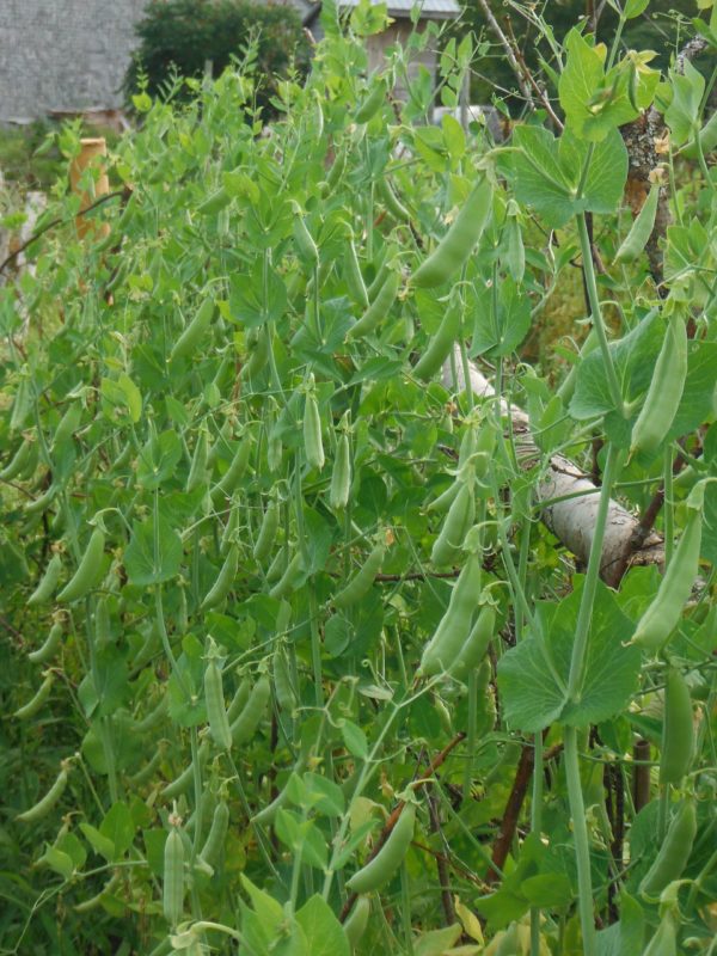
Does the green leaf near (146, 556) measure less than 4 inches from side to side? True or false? True.
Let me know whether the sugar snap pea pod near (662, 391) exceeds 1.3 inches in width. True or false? False.
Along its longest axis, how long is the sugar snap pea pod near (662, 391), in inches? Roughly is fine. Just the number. 3
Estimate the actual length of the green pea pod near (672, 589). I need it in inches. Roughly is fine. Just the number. 3
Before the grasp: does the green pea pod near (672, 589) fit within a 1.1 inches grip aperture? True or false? True.
